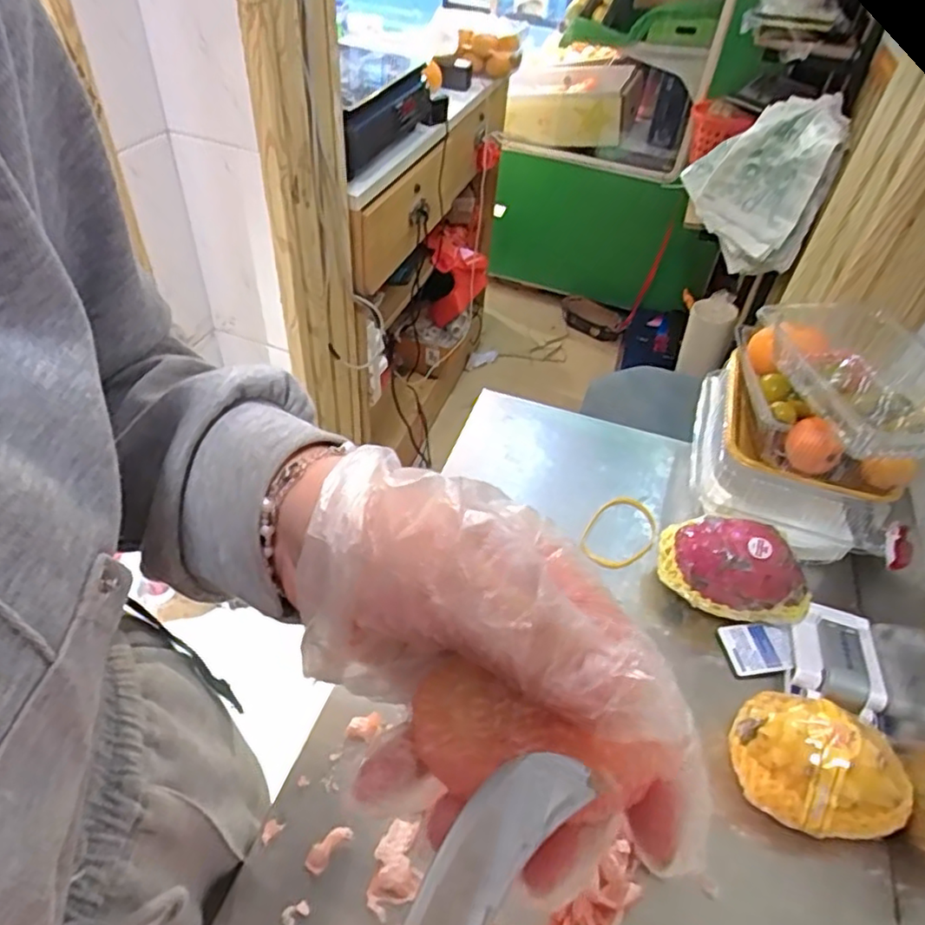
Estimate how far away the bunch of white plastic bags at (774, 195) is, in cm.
133.2
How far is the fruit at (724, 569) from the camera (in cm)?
56.0
